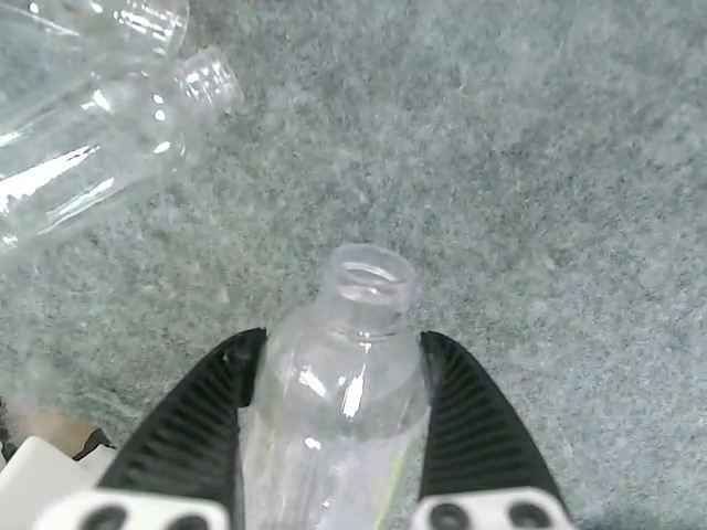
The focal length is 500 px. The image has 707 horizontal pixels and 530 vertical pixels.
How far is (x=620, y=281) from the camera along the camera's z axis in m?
0.213

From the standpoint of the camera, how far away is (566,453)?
24.2 centimetres

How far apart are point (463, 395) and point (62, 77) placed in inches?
6.62

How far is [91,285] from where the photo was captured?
0.640 ft

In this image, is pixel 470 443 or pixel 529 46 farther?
pixel 529 46

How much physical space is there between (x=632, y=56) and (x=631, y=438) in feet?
0.571

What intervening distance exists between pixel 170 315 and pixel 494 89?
0.501ft

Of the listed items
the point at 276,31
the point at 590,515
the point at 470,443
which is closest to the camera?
the point at 470,443

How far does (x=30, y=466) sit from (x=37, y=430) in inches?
1.72

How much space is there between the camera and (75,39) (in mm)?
168

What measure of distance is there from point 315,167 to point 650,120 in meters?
0.129

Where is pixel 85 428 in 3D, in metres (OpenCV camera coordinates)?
(-0.119, 0.070, 0.214)

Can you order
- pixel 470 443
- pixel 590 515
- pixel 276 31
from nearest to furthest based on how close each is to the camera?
pixel 470 443
pixel 276 31
pixel 590 515

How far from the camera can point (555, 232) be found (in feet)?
0.668

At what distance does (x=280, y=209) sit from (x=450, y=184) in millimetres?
67

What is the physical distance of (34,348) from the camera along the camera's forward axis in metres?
0.202

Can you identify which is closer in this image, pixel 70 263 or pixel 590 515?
pixel 70 263

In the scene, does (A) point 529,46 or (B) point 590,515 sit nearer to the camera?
(A) point 529,46

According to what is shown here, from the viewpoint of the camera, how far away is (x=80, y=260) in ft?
0.629

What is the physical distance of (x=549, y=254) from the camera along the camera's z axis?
0.207 m

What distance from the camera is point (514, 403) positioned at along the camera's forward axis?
0.756 feet

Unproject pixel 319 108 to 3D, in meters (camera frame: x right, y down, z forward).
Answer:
(-0.016, -0.057, 0.181)

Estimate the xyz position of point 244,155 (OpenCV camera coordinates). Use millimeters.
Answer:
(-44, -41, 184)
